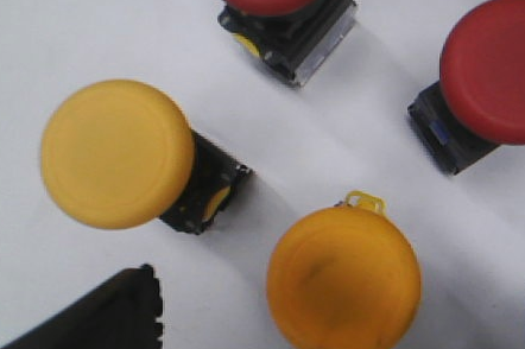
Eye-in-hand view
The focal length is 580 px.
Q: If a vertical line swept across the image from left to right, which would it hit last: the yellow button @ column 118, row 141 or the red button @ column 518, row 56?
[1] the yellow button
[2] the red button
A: 2
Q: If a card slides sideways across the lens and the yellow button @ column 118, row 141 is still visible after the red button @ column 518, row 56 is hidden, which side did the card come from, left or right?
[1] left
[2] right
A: 2
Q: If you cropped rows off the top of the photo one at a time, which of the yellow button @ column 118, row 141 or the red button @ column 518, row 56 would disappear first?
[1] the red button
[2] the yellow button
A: 1
